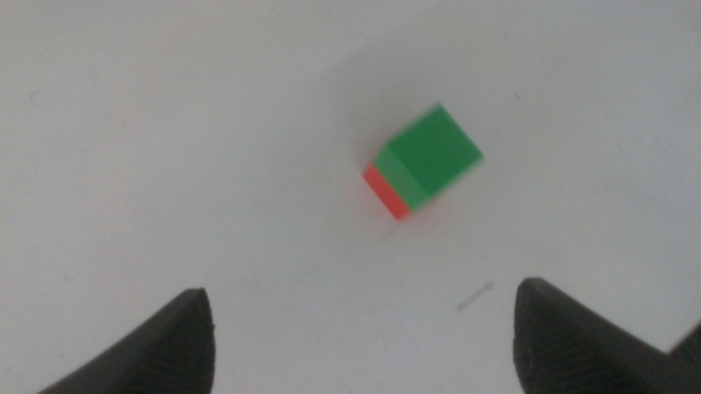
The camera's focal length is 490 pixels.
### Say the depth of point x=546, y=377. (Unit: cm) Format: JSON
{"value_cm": 10.2}

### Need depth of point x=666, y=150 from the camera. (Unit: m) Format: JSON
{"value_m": 0.453}

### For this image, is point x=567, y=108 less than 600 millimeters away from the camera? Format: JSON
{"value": true}

